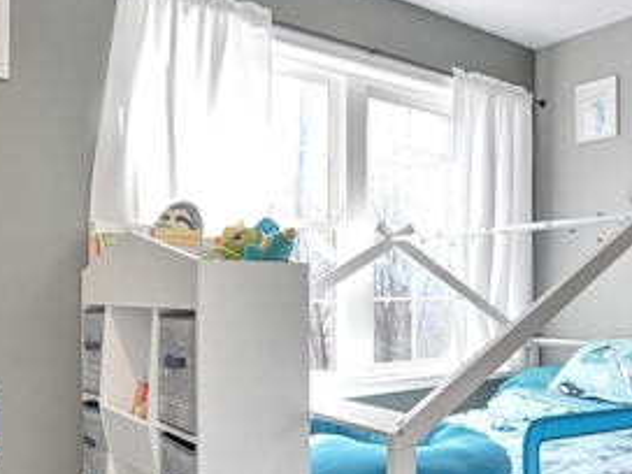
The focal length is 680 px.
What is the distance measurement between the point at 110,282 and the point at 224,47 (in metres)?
1.11

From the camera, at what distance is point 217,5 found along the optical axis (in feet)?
9.70

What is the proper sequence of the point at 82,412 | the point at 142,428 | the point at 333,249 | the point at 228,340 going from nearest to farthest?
1. the point at 228,340
2. the point at 142,428
3. the point at 82,412
4. the point at 333,249

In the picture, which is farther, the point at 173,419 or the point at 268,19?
the point at 268,19

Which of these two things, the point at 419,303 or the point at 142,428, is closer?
the point at 142,428

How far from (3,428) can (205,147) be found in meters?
1.21

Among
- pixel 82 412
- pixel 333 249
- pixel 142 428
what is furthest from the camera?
pixel 333 249

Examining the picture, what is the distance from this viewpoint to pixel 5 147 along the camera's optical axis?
266 centimetres

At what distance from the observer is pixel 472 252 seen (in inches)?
142

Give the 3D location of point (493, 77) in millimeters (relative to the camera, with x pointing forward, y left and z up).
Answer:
(3872, -1029, 911)

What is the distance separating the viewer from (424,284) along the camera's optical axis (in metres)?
3.61

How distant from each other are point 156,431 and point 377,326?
1765 mm

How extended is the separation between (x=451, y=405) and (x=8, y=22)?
2.05 metres

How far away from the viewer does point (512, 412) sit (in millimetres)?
2883

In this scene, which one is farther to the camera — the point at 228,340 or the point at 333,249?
the point at 333,249

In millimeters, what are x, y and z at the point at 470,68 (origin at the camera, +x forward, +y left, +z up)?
(3799, -875, 935)

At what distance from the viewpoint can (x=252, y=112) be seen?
297 cm

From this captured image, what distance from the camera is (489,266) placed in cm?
363

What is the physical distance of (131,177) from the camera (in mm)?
2764

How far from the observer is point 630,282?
3359mm

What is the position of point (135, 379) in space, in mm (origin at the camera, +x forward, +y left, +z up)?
(2337, 543, -464)

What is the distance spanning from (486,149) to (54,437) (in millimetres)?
2426

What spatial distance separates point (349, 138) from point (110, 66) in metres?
1.09
